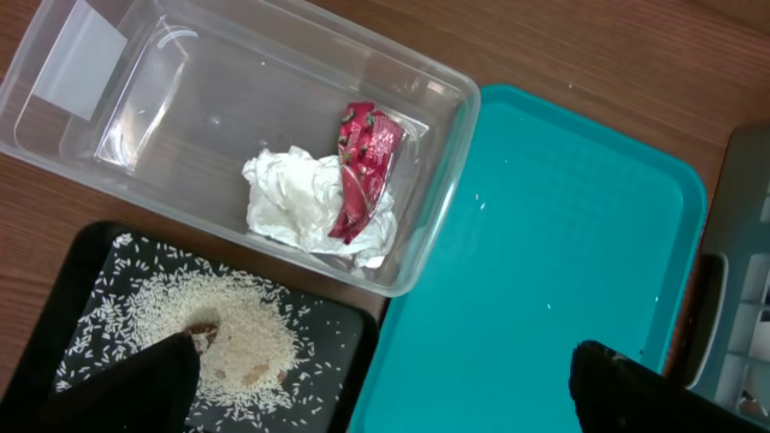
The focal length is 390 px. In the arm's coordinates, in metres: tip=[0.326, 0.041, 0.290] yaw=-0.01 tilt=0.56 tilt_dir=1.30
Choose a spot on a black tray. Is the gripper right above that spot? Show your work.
Black tray: at (92, 256)
Where the gripper would land: (342, 284)
Offset right in the picture: about -0.222 m
Offset up in the picture: about 0.016 m
Picture right, in the arm's axes = (cos(yaw), sin(yaw)) = (cos(-0.01), sin(-0.01)) = (1.000, -0.010)
Picture up, in the arm's axes = (-sin(yaw), cos(yaw)) = (0.010, 1.000)
Move = offset right * picture right + offset up * picture up = -0.222 * (1.000, -0.010) + 0.016 * (0.010, 1.000) = (-0.222, 0.018) m
Target = tip + move = (0.326, 0.041) + (-0.222, 0.018) = (0.104, 0.059) m
Distance to move = sqrt((-0.222)^2 + 0.018^2) = 0.223 m
Lined up (within 0.02 m)? 0.223 >= 0.02, so no
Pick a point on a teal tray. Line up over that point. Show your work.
Teal tray: at (557, 270)
Where the gripper would land: (342, 284)
Offset right in the picture: about 0.234 m
Offset up in the picture: about 0.005 m
Picture right, in the arm's axes = (cos(yaw), sin(yaw)) = (cos(-0.01), sin(-0.01)) = (1.000, -0.010)
Picture up, in the arm's axes = (-sin(yaw), cos(yaw)) = (0.010, 1.000)
Move = offset right * picture right + offset up * picture up = 0.234 * (1.000, -0.010) + 0.005 * (0.010, 1.000) = (0.234, 0.003) m
Target = tip + move = (0.326, 0.041) + (0.234, 0.003) = (0.560, 0.044) m
Distance to move = sqrt(0.234^2 + 0.003^2) = 0.234 m
Lined up before moving (within 0.02 m)? 0.234 >= 0.02, so no
